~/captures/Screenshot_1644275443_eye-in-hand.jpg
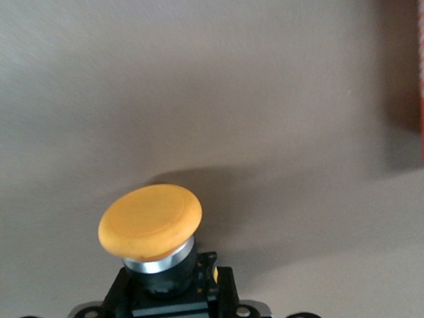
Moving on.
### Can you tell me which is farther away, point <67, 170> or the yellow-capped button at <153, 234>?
Point <67, 170>.

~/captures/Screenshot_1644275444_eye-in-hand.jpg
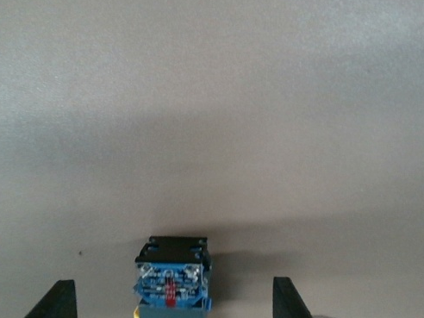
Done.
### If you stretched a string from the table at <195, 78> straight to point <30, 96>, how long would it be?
87 millimeters.

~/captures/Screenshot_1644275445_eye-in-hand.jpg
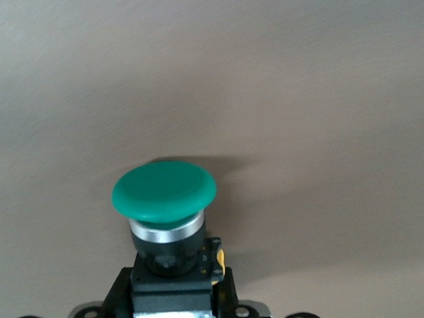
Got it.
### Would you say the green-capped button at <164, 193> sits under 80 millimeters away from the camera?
Nope.

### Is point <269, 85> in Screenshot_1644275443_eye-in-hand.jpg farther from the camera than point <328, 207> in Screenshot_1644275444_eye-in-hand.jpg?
Nope.

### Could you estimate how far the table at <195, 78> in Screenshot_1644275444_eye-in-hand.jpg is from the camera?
162 millimeters.

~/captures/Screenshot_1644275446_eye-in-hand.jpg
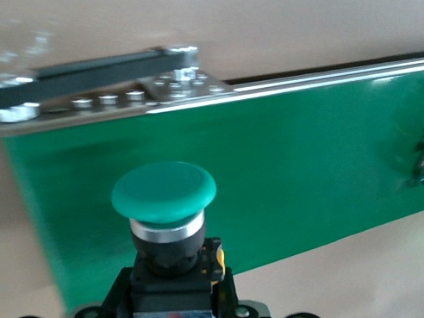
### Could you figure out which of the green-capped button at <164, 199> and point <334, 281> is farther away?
Point <334, 281>.

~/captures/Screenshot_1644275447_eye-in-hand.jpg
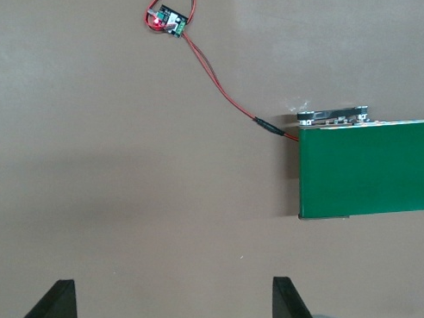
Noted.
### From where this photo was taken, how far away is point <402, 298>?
677 millimeters.

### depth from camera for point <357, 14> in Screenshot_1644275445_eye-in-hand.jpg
121 millimeters.

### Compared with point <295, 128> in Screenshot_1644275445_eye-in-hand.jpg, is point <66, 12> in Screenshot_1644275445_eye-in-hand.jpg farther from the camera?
Nope.

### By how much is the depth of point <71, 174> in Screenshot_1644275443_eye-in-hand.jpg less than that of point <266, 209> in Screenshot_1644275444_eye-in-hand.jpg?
30 millimeters.

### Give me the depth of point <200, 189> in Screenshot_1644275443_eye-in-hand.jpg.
149 millimeters.

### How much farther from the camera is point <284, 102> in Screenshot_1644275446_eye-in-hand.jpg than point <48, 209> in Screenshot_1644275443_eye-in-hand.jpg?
65 millimeters.

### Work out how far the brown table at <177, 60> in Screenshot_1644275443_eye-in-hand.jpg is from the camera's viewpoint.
125 millimeters.

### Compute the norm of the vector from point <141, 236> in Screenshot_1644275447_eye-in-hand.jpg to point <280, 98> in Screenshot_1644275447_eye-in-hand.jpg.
363 millimeters.

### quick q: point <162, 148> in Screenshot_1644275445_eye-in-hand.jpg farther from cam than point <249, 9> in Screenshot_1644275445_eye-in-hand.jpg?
Yep.

